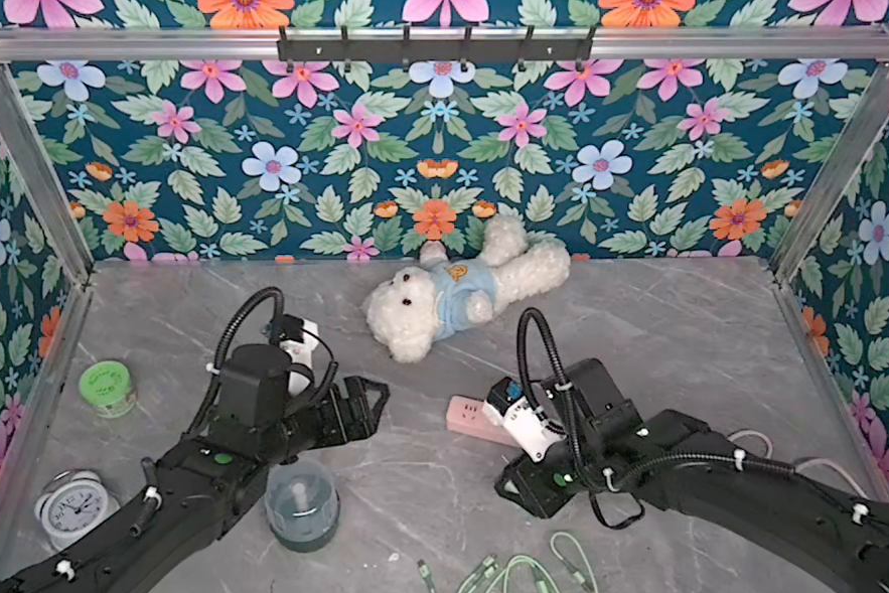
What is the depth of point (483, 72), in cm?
100.7
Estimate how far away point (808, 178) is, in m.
1.14
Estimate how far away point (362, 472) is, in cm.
99.0
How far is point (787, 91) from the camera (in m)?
1.01
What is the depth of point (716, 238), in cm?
123.3
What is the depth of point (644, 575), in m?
0.90
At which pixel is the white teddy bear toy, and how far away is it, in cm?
(409, 308), 106.1 cm
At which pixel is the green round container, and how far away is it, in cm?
(106, 385), 102.0 cm
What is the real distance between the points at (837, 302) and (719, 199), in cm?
23.8
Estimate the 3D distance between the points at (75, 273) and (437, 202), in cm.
62.1
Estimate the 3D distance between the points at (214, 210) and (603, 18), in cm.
63.8
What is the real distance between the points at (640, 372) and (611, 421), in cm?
43.1
